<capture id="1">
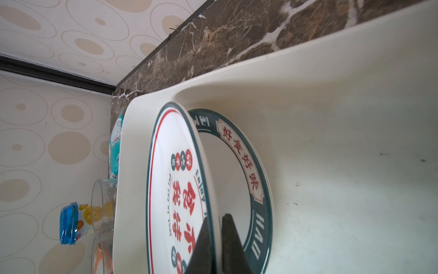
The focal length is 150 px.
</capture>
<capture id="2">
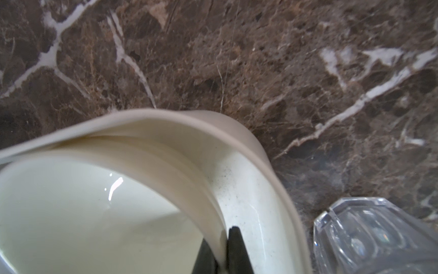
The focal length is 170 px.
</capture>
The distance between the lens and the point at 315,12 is 10.2 cm.
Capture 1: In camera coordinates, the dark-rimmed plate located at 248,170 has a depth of 13.7 cm.
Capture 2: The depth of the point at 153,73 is 13.1 cm.
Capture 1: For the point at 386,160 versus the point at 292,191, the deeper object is the point at 292,191.
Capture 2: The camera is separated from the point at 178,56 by 12.4 cm.
